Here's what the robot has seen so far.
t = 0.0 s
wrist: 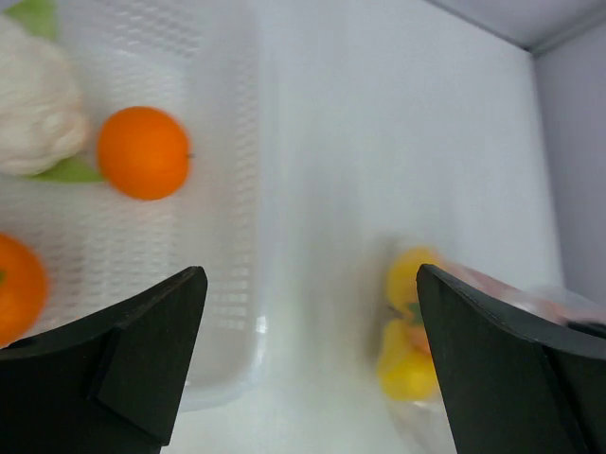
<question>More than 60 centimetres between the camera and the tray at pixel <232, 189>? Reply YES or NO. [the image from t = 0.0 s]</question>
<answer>NO.</answer>
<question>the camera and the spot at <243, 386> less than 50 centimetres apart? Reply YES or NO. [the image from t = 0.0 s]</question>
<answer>YES.</answer>
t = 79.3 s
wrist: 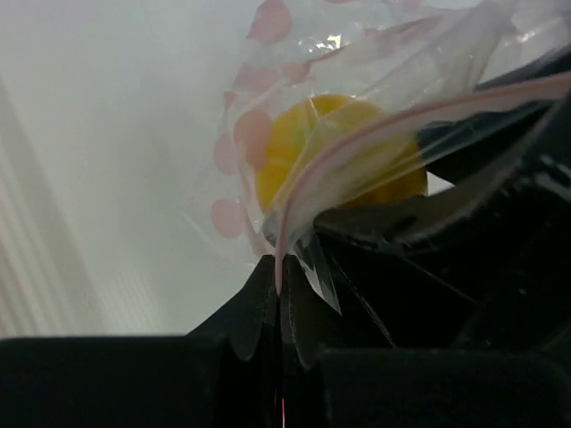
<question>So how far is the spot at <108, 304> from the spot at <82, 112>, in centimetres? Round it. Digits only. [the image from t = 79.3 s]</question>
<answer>16</answer>
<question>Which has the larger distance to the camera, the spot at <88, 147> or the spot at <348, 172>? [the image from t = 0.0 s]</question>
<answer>spot at <348, 172></answer>
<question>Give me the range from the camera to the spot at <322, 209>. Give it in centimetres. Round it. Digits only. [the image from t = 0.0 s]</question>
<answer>44</answer>
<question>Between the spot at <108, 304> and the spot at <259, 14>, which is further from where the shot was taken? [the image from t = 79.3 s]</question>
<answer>spot at <259, 14></answer>
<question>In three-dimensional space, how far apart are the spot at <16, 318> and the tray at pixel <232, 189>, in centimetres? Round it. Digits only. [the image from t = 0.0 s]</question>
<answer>18</answer>
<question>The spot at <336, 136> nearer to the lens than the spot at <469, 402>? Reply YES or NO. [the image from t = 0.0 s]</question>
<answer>NO.</answer>
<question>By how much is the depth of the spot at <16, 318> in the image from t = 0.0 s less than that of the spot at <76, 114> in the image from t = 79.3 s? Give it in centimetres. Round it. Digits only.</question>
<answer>10</answer>
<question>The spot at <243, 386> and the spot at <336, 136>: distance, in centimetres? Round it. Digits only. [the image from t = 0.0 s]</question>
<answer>32</answer>
